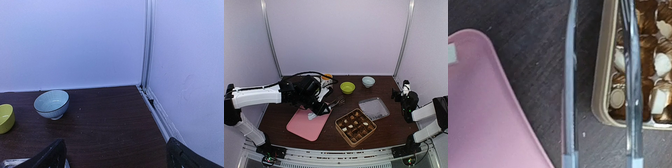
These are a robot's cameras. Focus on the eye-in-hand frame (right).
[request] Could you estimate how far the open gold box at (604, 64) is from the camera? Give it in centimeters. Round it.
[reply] 21 cm
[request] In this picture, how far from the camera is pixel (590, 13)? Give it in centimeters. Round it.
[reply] 26 cm
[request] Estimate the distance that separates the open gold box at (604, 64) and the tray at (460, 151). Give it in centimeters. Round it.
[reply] 19 cm
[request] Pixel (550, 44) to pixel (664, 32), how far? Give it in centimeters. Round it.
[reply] 13 cm
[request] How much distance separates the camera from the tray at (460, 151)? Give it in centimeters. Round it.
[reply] 24 cm
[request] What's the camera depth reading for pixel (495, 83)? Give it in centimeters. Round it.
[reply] 24 cm
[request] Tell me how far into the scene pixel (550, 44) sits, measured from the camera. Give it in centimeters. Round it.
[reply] 25 cm
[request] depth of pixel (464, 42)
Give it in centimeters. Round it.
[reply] 25 cm
